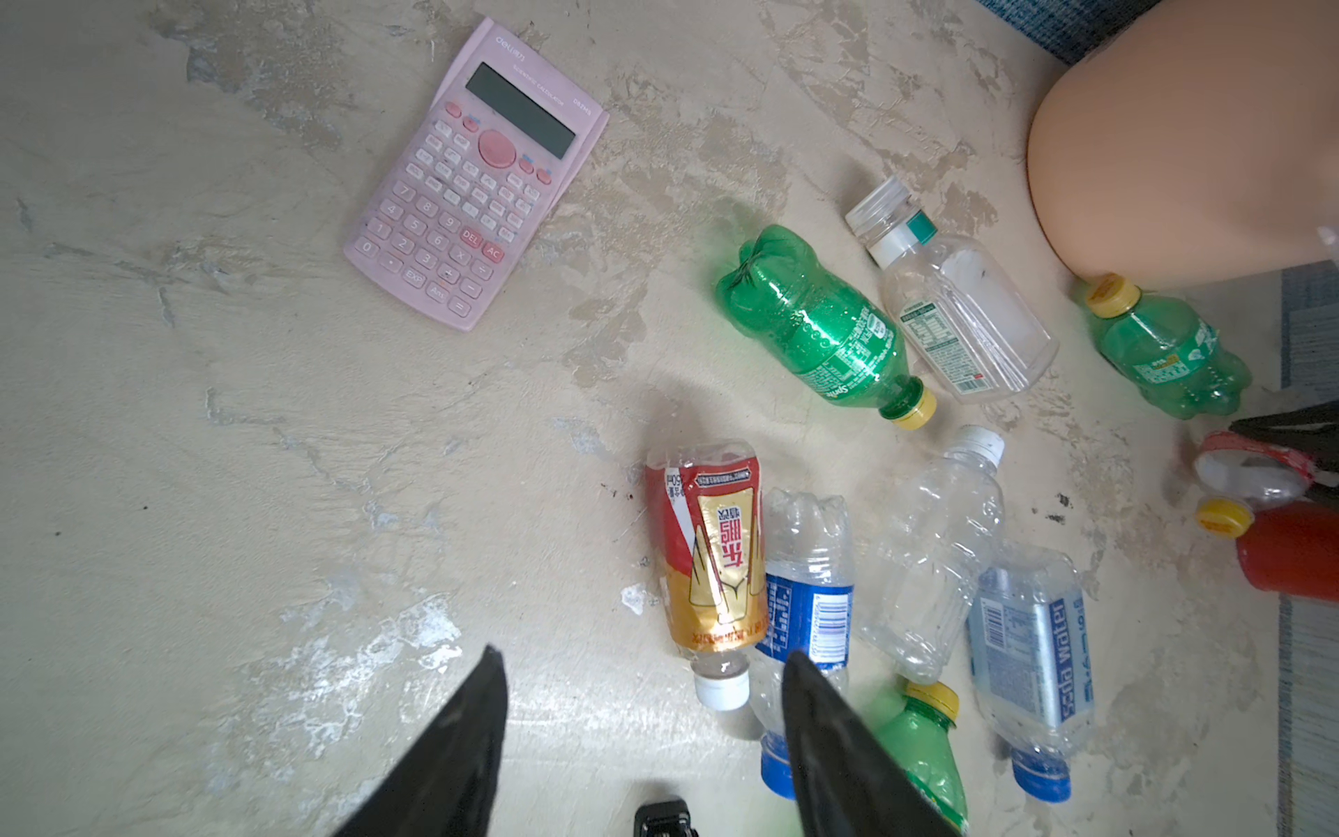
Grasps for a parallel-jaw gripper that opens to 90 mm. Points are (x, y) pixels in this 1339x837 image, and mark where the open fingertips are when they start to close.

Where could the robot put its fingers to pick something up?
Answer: [[628, 543], [765, 513]]

